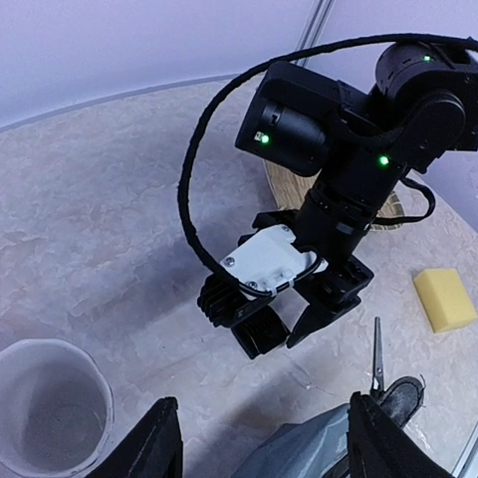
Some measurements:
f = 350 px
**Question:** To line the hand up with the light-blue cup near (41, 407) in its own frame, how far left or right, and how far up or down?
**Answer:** left: 17.7cm, then down: 13.2cm

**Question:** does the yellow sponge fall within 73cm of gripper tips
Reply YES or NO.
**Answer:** YES

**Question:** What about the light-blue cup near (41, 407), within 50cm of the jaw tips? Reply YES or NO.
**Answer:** YES

